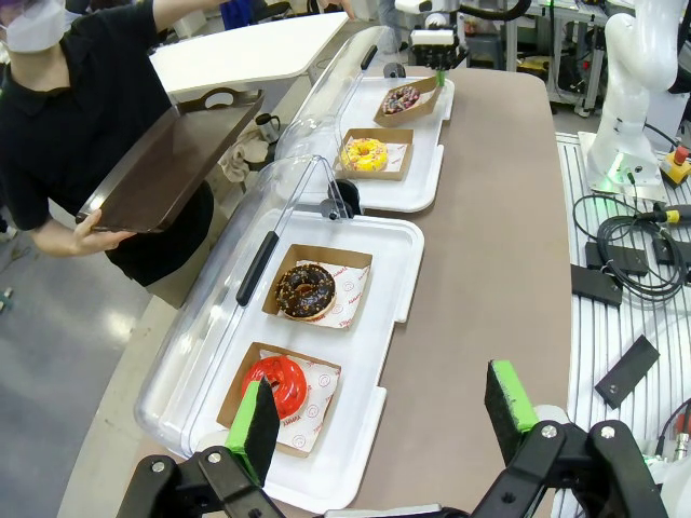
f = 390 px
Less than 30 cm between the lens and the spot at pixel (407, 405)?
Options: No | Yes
No
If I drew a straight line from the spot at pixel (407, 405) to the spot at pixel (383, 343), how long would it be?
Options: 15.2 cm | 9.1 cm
9.1 cm
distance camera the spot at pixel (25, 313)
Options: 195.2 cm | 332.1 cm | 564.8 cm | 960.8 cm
195.2 cm
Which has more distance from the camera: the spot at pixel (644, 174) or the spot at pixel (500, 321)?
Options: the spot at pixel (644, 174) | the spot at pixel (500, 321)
the spot at pixel (644, 174)
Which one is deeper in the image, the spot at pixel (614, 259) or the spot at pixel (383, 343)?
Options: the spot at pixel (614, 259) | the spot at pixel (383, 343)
the spot at pixel (614, 259)
